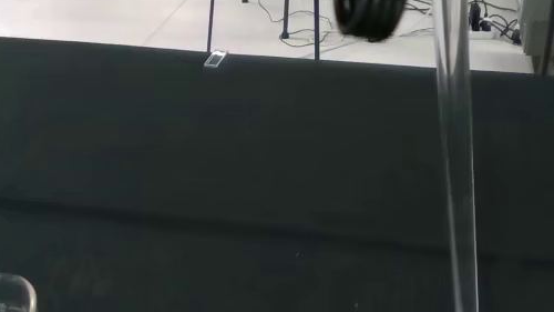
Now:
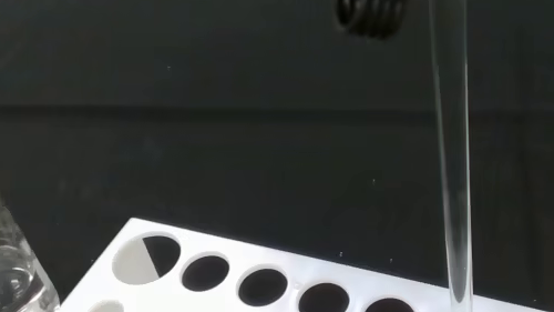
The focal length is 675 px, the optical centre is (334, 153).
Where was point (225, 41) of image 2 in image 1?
[230, 155]
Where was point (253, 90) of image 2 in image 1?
[252, 206]
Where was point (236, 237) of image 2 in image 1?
out of view
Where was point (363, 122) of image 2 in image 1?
[349, 247]
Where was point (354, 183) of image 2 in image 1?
[337, 305]
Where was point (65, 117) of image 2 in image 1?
[81, 216]
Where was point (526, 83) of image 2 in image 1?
[494, 224]
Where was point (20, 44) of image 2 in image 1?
[42, 140]
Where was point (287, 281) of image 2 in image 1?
out of view
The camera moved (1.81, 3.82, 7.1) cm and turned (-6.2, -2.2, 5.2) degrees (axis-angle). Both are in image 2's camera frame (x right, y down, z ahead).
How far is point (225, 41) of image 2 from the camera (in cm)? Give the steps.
Same point in image 1: (230, 155)
Lens distortion: small
With the camera's turn undone = (230, 155) rotated by (6.2, 2.2, -5.2) degrees = (253, 90)
Parallax in y = 90 - 41 = 49 px
Pixels from centre = 90 - 153 = -63 px
Depth = (focal length * move down - pixels from centre * move ahead) / parallax = (675 * 3.82 - (-63) * 7.1) / 49 = (2578.5 - (-447.3)) / 49 = 3025.8 / 49 = 61.8 cm
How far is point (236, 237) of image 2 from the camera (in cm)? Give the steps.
Same point in image 1: out of view, so can't triangulate
Estimated depth: about 43.8 cm
